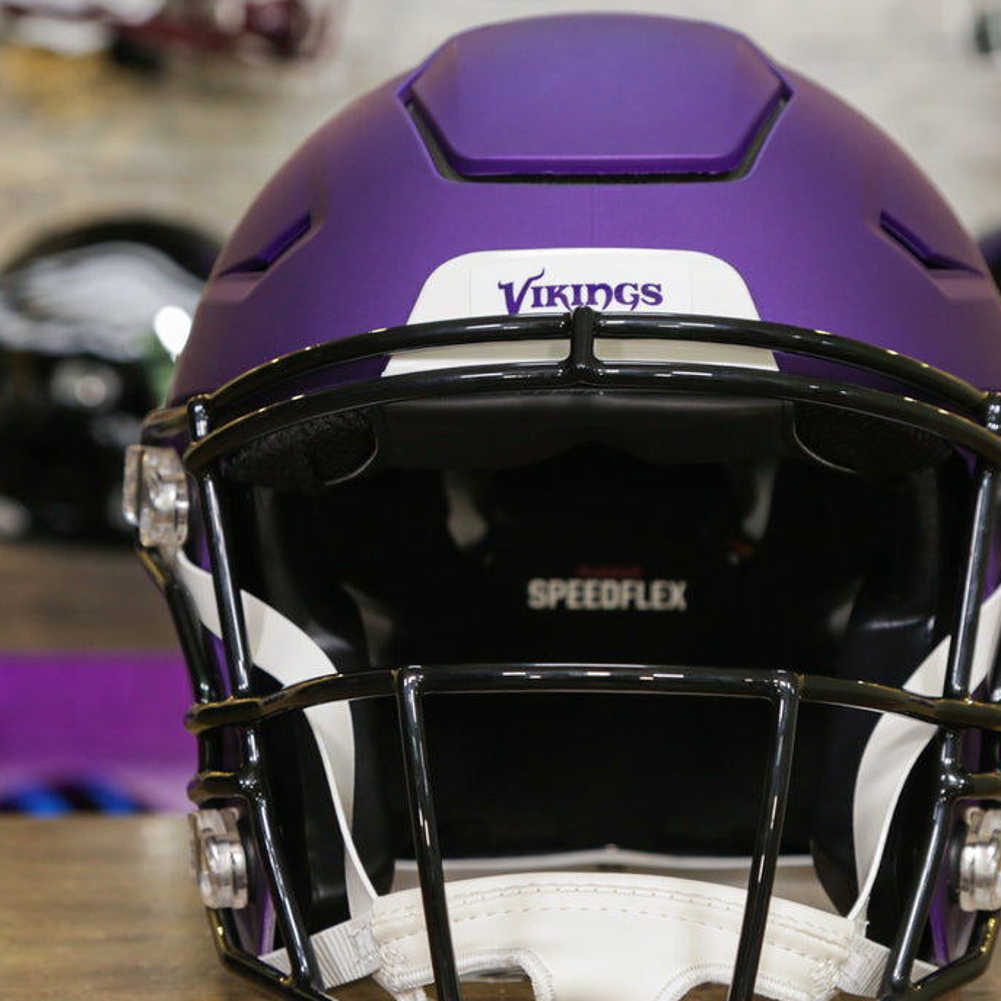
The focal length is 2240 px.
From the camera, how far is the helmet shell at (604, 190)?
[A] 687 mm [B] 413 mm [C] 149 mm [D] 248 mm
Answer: A
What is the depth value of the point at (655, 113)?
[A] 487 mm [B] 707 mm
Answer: B
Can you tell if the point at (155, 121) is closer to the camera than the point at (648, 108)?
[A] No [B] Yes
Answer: A
